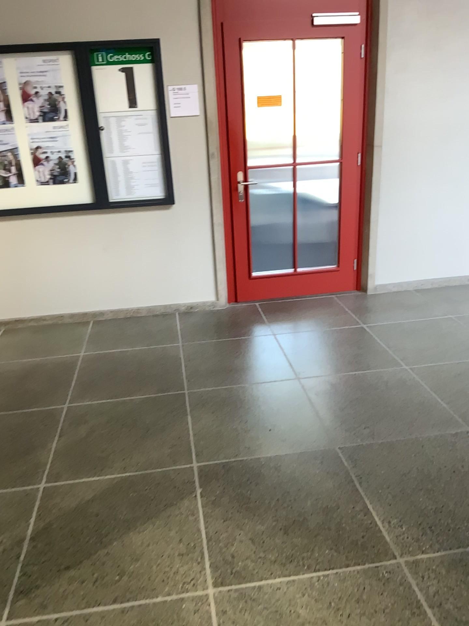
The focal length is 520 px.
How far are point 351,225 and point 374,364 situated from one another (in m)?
1.53

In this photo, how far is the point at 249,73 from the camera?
383 cm

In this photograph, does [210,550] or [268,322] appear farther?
[268,322]

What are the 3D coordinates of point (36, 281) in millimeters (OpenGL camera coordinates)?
(-1552, 233, -4082)

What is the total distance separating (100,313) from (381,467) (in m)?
2.66

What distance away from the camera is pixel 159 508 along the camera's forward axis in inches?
85.0

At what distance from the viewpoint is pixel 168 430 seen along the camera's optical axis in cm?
269

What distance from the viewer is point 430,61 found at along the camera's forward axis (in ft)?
13.0

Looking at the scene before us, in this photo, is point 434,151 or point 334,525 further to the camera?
point 434,151

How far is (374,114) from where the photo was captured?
405cm

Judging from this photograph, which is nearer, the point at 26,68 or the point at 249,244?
the point at 26,68

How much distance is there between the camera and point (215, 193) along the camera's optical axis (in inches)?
160

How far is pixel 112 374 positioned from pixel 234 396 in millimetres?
841

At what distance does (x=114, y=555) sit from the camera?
6.36ft

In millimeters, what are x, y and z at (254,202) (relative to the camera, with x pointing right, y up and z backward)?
(148, 864, -4180)

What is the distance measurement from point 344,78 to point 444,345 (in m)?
2.12

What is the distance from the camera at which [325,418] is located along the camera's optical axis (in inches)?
108

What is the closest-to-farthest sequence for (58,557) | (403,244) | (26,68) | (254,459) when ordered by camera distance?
1. (58,557)
2. (254,459)
3. (26,68)
4. (403,244)

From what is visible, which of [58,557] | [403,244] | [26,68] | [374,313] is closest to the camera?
[58,557]

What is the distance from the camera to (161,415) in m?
2.83

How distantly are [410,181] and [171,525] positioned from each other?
334cm

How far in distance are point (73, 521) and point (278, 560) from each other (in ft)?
2.76

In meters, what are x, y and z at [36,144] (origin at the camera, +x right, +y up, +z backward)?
(-1.42, 1.19, -3.74)
